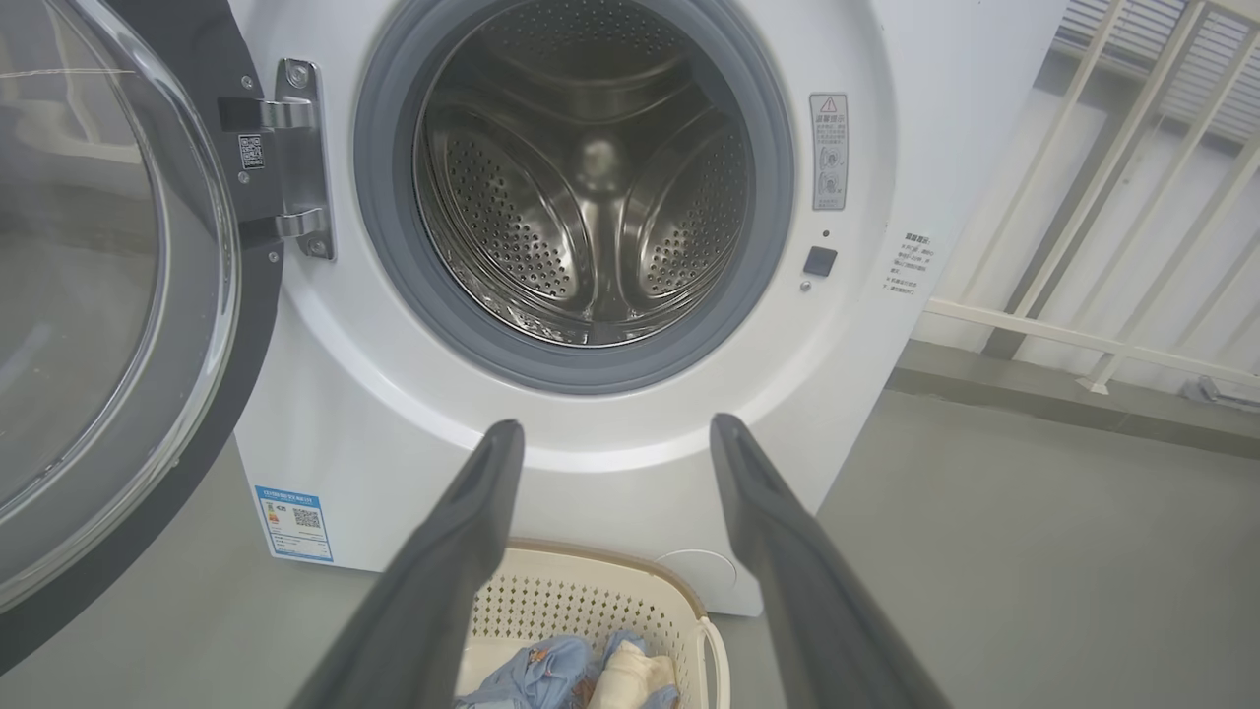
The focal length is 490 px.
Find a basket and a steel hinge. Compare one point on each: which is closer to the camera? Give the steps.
Basket: at (562, 592), depth ≈ 50.8 cm
Steel hinge: at (286, 116), depth ≈ 29.8 cm
Compare the depths: 29.8 < 50.8
Closer: steel hinge
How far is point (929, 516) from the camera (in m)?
0.829
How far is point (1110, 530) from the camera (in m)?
0.869
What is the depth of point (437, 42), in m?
0.300
